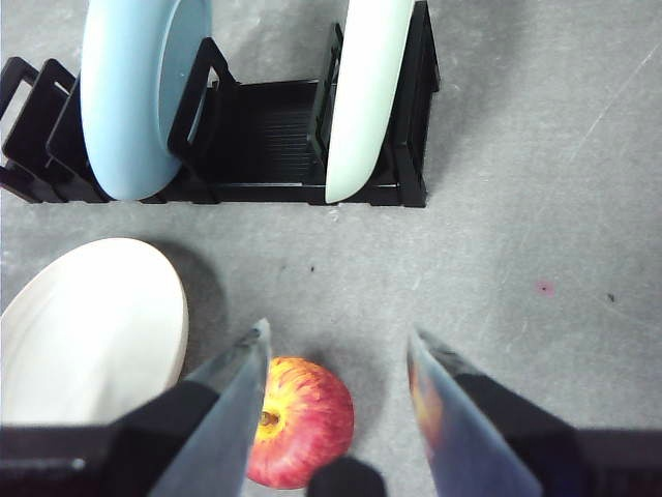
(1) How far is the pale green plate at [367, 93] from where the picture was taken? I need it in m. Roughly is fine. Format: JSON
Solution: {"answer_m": 0.22}
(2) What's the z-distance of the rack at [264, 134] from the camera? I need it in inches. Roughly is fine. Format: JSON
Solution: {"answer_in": 16}
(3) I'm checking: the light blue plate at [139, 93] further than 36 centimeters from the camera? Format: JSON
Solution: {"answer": false}
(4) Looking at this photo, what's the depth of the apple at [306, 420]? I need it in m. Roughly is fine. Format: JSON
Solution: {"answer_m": 0.24}
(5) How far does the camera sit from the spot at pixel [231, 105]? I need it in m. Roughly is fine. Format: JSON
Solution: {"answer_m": 0.42}
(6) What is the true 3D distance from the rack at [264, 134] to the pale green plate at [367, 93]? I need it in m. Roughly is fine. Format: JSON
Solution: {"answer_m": 0.21}
